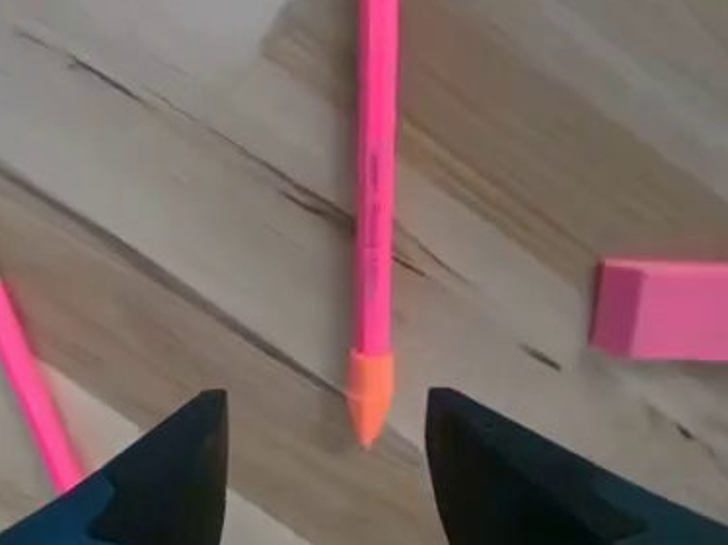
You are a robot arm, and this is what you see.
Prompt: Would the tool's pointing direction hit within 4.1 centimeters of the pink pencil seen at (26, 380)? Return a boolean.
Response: false

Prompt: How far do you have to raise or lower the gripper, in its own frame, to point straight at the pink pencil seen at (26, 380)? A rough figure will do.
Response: 1 inch down

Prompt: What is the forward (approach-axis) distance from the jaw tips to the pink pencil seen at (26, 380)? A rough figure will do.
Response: approximately 2 inches

